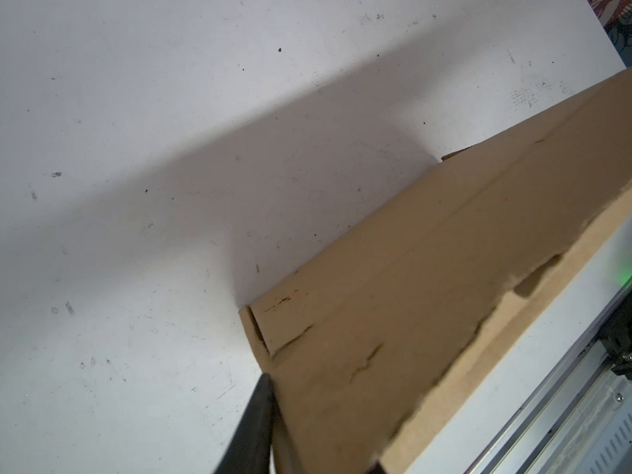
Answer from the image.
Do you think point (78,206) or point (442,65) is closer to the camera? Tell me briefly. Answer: Point (78,206) is nearer.
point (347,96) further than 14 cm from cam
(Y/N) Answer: Y
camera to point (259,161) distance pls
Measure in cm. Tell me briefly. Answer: The depth is 27.3 cm.
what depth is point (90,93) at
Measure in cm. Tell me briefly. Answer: That's 23.2 cm.
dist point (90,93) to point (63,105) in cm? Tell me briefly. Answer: Around 2.5 cm.
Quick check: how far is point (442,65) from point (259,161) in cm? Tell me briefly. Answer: I'd say 27.8 cm.
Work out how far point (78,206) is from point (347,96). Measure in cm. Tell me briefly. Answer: The distance is about 29.2 cm.
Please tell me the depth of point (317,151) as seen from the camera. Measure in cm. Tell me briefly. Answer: That's 29.4 cm.
